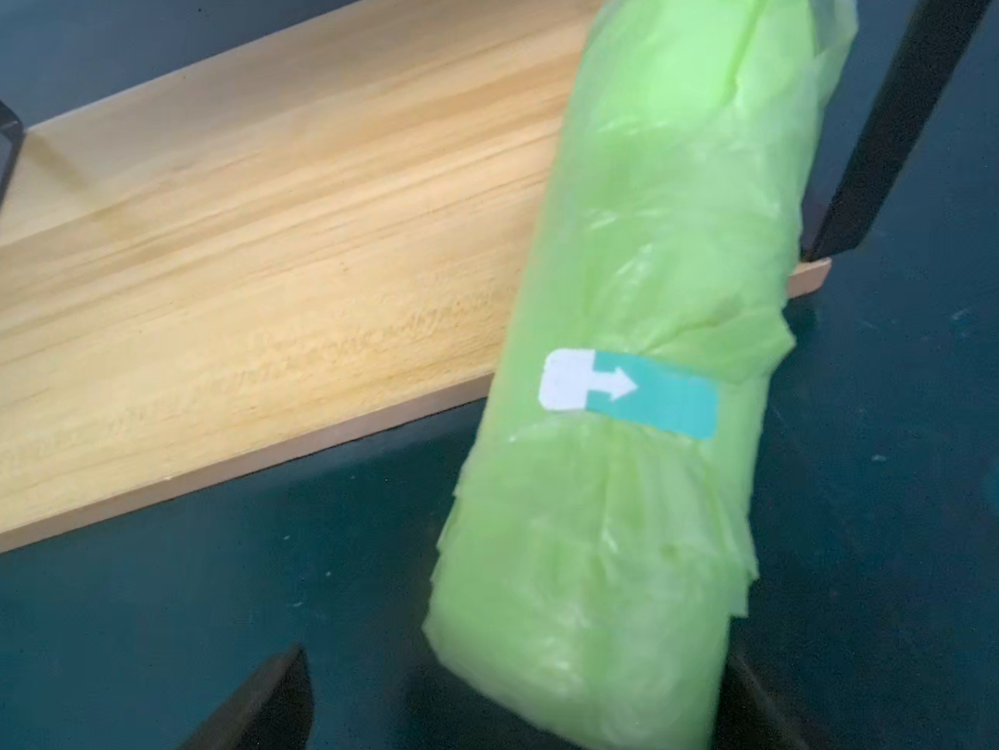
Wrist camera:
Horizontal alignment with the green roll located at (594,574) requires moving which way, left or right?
right
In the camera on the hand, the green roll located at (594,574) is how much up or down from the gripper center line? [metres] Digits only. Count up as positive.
0.032
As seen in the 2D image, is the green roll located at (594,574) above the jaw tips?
yes
